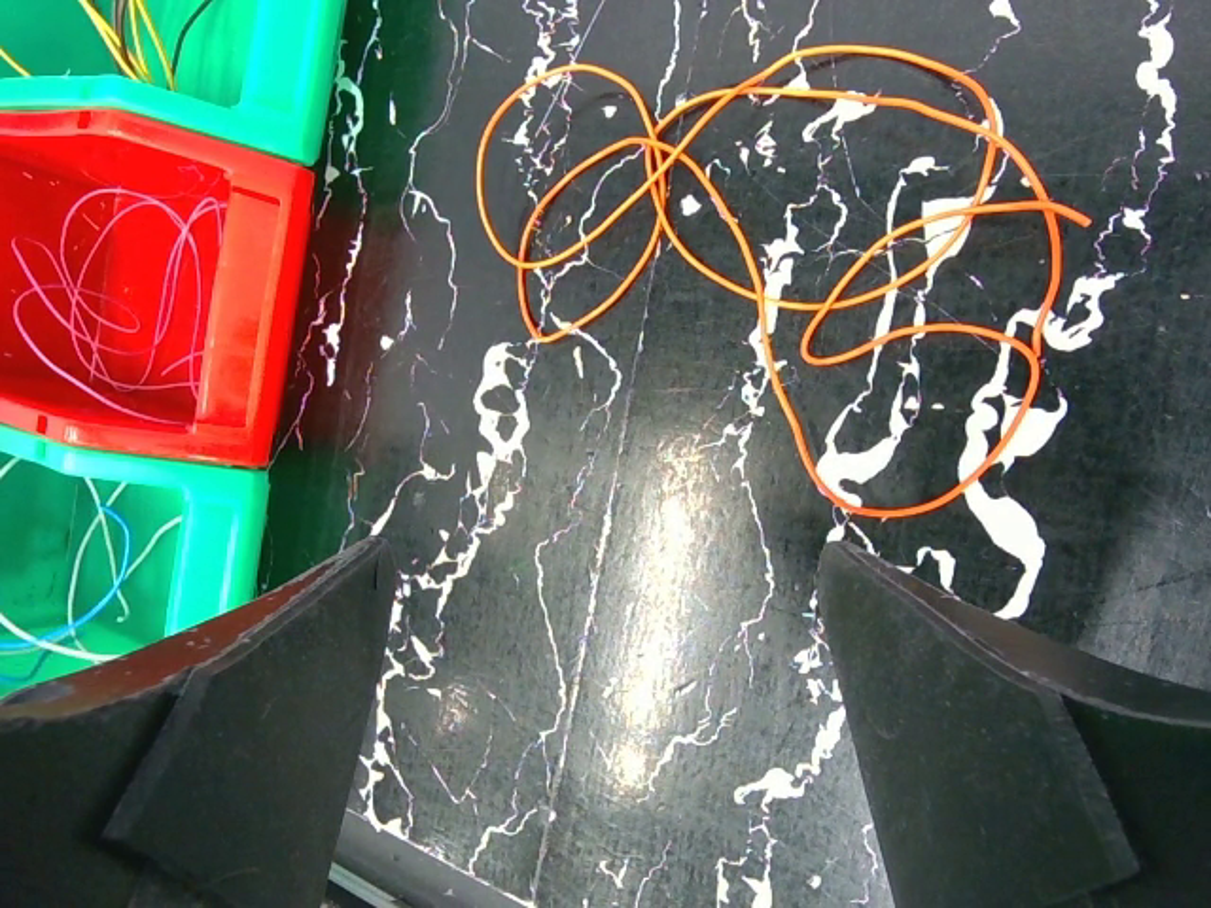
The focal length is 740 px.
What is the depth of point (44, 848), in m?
0.060
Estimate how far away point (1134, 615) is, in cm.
19.1
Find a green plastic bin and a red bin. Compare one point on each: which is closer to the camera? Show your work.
Green plastic bin: pixel (258, 57), depth ≈ 27.4 cm
Red bin: pixel (154, 237), depth ≈ 36.5 cm
Depths: 27.4 < 36.5
Closer: green plastic bin
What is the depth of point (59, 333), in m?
0.367
